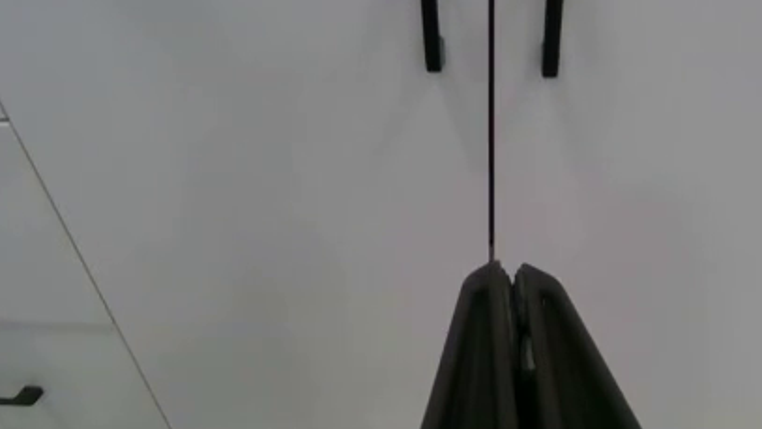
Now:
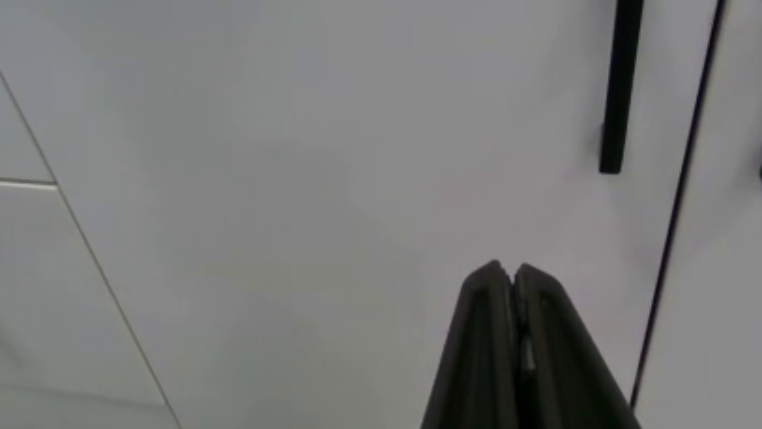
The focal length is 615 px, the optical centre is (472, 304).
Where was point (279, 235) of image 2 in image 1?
[197, 149]
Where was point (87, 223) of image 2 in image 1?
[35, 154]
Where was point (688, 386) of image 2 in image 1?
[526, 250]
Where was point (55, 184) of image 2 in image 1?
[6, 120]
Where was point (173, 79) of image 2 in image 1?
[102, 22]
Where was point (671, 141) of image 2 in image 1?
[475, 47]
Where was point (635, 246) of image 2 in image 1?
[466, 133]
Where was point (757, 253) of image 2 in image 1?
[551, 131]
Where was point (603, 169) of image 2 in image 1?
[430, 68]
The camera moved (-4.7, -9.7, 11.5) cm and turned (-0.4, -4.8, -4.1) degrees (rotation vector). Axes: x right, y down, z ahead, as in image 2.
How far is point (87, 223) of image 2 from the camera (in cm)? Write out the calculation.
Same point in image 1: (35, 154)
Lens distortion: too large to triangulate
Estimated depth: about 41.0 cm
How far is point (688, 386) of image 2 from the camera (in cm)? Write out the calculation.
Same point in image 1: (526, 250)
Lens distortion: small
With the camera's turn undone = (526, 250) rotated by (0.4, 4.8, 4.1) degrees = (582, 251)
Disparity in y = 251 - 386 = -135 px
Pixels from centre = 251 - 304 = -53 px
Depth = (focal length * move down - pixels from centre * move ahead) / disparity = (615 * (-9.7) - (-53) * 11.5) / (-135) = (-5965.5 - (-609.5)) / (-135) = -5356 / (-135) = 39.7 cm
